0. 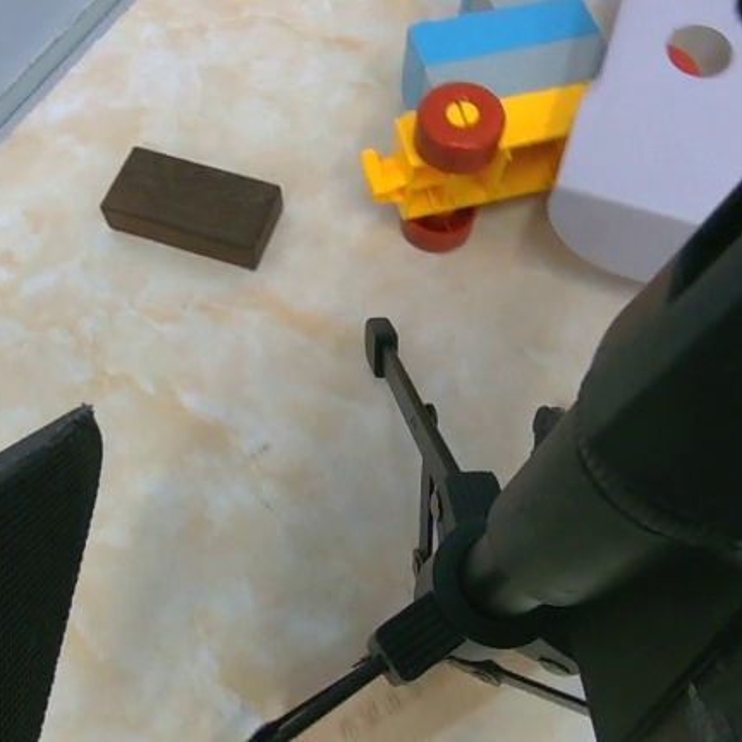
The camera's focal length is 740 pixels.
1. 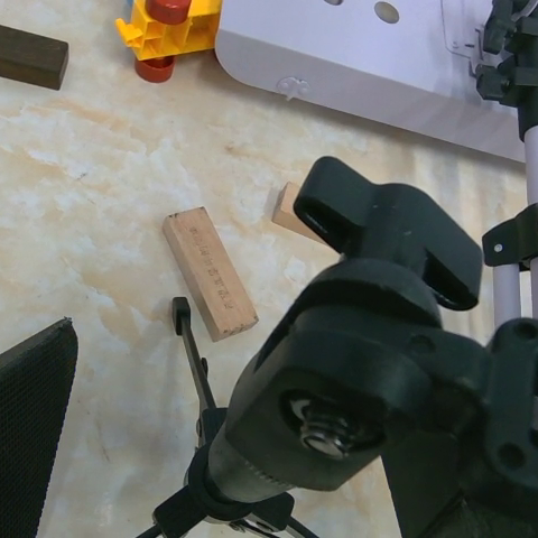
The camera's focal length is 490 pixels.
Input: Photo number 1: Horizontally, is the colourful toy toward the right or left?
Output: Left.
